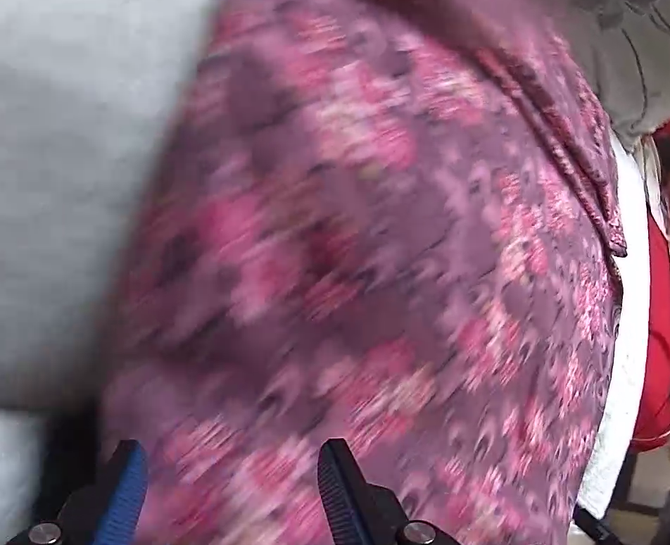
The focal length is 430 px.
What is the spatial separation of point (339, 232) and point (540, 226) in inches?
7.15

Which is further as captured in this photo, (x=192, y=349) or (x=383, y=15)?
(x=383, y=15)

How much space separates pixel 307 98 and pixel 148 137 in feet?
0.200

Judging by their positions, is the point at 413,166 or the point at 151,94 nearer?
the point at 151,94

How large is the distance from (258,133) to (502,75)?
19.3 centimetres

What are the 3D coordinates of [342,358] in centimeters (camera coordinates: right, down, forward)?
(0.3, 3.3, 16.9)

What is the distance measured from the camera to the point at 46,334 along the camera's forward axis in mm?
125

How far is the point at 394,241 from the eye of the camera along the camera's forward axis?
0.181 metres

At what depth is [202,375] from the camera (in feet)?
0.454

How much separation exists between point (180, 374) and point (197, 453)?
0.090 feet

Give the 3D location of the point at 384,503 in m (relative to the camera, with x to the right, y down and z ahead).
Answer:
(0.013, 0.048, 0.083)

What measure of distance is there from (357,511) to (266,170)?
0.364 feet

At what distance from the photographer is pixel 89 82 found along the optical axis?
0.106 meters

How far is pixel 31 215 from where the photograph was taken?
10.7cm

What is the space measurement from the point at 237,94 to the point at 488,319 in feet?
0.546

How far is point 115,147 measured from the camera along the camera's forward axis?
115 mm

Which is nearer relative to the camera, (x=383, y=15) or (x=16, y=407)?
(x=16, y=407)

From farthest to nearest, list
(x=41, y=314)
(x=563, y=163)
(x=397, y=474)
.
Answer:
1. (x=563, y=163)
2. (x=397, y=474)
3. (x=41, y=314)

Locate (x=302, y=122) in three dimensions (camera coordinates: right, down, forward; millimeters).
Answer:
(-10, -55, 152)

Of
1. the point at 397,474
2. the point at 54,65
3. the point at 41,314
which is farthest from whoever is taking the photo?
the point at 397,474

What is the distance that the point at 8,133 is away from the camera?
9.4 cm

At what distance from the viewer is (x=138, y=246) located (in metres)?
0.132

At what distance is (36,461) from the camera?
5.15 inches
